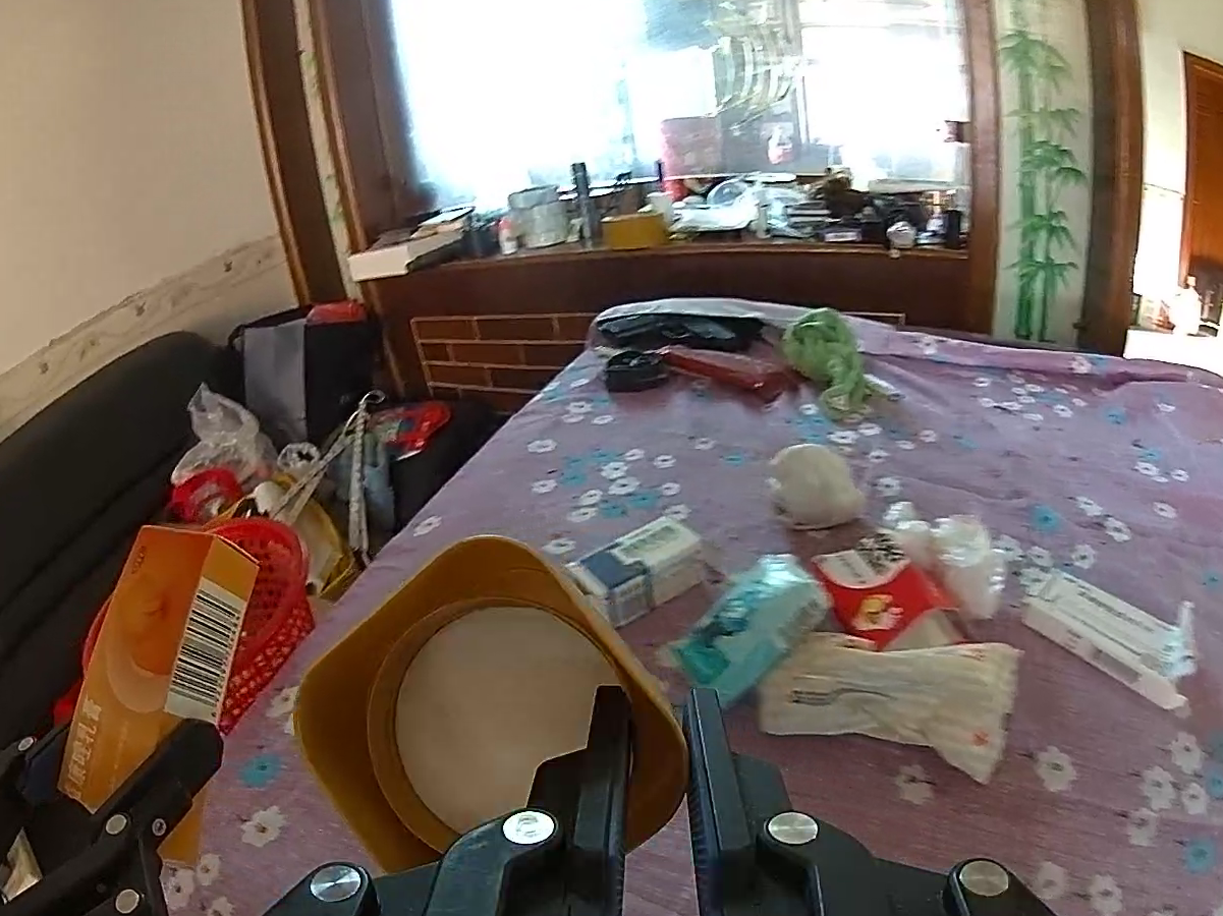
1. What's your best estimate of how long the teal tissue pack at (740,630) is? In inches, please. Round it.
3 in.
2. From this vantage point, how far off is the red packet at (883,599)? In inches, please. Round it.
13 in.
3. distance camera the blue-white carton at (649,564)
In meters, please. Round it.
0.36 m.
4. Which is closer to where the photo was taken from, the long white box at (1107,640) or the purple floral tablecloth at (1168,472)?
The long white box.
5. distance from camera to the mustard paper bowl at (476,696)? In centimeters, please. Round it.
12 cm.
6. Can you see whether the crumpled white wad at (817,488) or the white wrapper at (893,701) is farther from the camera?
The crumpled white wad.
